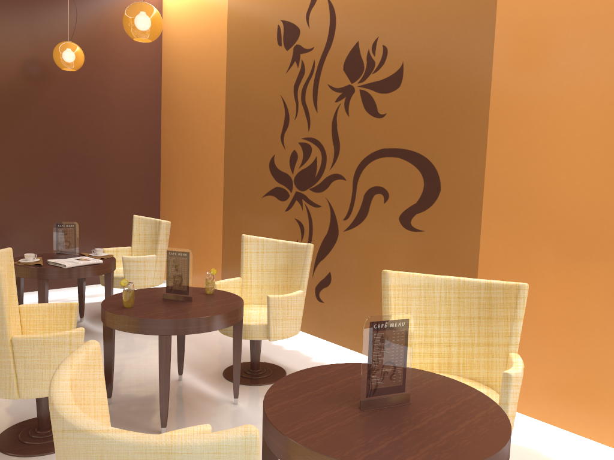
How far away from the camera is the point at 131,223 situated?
6.67m

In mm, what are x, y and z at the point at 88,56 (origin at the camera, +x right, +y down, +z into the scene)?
(-2518, -2000, 6125)

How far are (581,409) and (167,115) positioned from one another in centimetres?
550

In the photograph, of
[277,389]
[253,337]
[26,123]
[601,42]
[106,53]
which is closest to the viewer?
[277,389]

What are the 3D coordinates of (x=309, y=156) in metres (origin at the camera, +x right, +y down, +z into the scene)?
(0.02, -0.65, 4.66)

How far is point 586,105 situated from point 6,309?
3.17 meters

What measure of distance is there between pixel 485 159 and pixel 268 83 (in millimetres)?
2440

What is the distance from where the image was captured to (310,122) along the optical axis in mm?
4629

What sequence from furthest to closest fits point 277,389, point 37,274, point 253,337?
point 37,274, point 253,337, point 277,389

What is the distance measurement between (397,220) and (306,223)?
3.42ft

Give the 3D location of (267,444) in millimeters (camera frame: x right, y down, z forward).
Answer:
(-132, 722, 1790)

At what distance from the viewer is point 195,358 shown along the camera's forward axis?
14.1 feet

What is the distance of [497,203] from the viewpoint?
333cm

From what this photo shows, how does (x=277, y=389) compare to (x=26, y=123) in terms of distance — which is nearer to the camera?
(x=277, y=389)

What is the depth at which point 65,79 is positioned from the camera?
5.98m

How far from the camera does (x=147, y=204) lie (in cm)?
678

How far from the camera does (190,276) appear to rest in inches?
132

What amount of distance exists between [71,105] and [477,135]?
467cm

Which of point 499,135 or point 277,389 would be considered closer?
point 277,389

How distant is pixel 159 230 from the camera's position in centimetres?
523

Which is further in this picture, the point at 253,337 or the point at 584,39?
the point at 253,337

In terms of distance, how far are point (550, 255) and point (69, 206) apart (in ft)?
17.0

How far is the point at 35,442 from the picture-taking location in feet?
9.36
